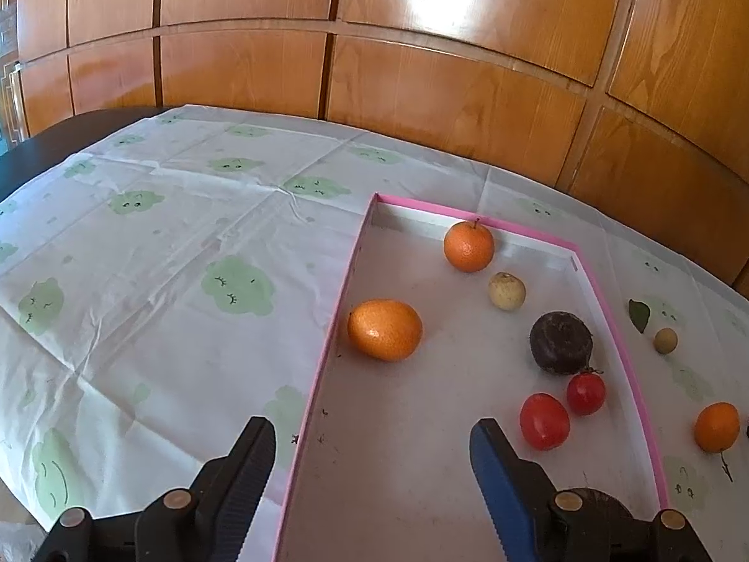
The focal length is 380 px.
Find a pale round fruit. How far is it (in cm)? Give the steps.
Position in the image: (506, 290)
Edges: (507, 272), (507, 311)
Span in pixels = 311 - 272 = 39 px
True span ≈ 2.7 cm
Depth = focal length * true span / span in pixels = 380 * 2.7 / 39 = 26.3 cm
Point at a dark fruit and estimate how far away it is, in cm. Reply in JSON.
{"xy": [560, 342], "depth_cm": 21.9}
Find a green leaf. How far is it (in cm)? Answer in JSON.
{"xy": [639, 315], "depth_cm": 29.6}
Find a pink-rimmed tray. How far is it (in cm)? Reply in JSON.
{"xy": [457, 386], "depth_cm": 21.3}
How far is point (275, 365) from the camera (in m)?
0.210
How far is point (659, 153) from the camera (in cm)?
39.0
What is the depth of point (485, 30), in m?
0.380
